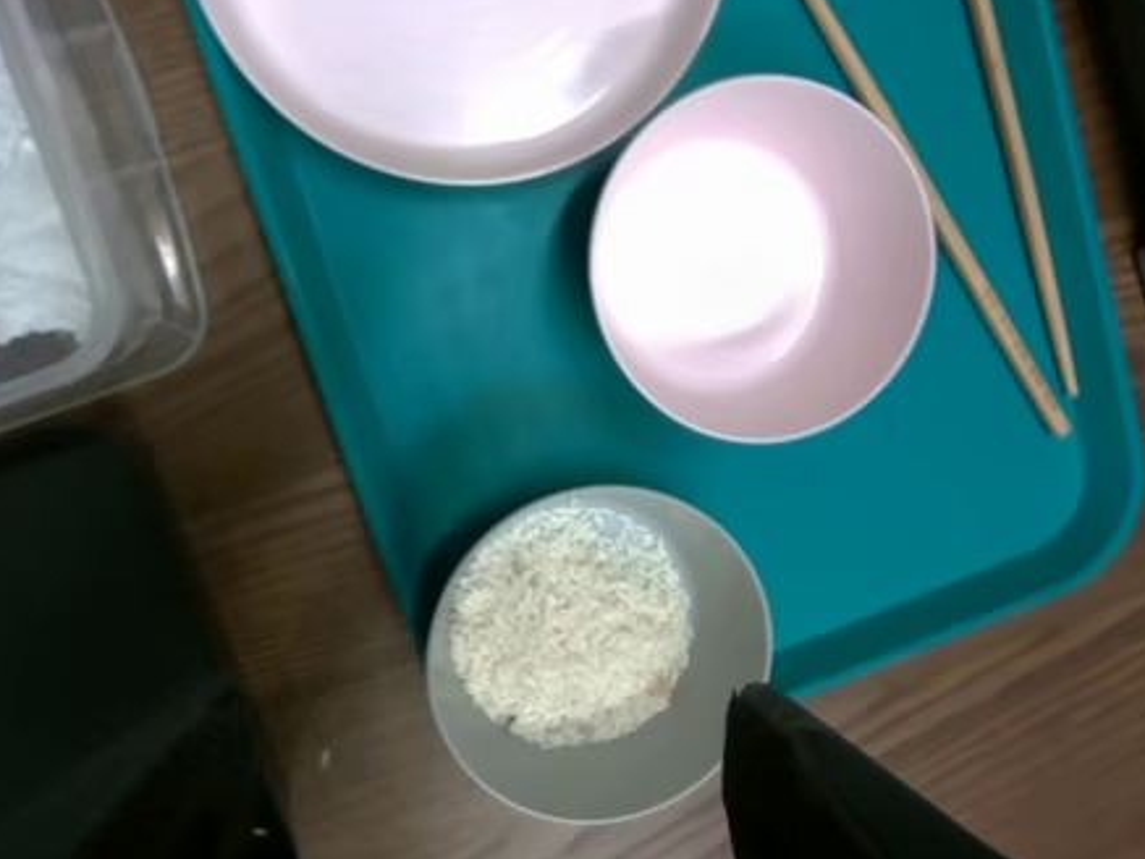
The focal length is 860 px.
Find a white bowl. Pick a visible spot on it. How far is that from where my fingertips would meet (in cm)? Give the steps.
Where the fingertips would meet: pixel (484, 718), depth ≈ 9.5 cm
White bowl: pixel (766, 242), depth ≈ 32.2 cm
Ahead = object depth - fingertip depth = 32.2 - 9.5 = 22.7 cm
Right of the fingertips ≈ 10.5 cm
Down from the fingertips ≈ -10.0 cm
Total distance = sqrt(ahead^2 + right^2 + down^2) = sqrt(22.7^2 + 10.5^2 + (-10.0)^2) = 26.9 cm
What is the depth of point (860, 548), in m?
0.348
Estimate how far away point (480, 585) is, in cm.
31.6
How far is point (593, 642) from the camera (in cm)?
32.1
